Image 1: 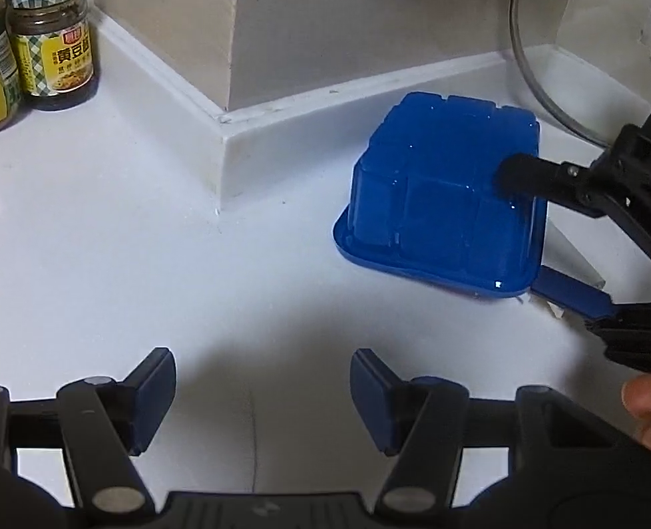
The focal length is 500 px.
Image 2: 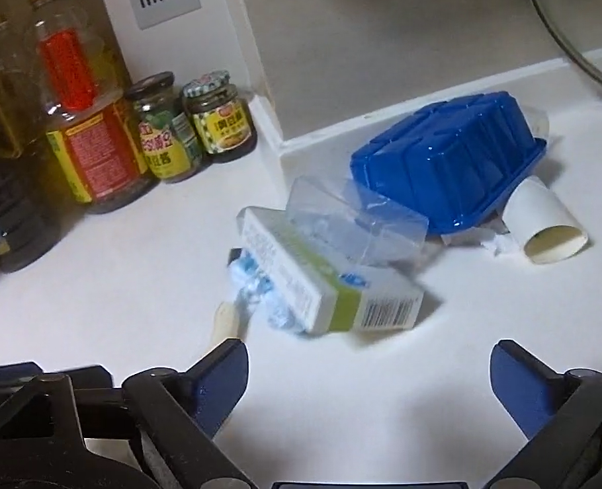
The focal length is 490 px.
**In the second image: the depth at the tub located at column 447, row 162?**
I'd say 30.8 centimeters.

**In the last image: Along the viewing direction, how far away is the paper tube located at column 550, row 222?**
28.8 centimeters, roughly.

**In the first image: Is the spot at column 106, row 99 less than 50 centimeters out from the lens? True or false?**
True.

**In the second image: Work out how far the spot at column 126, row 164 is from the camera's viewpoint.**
Its depth is about 56.6 centimeters.

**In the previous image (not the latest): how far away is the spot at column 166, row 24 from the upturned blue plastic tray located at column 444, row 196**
Around 20.0 centimeters, point to point.

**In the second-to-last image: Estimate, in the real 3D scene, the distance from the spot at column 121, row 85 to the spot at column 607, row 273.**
About 39.2 centimeters.

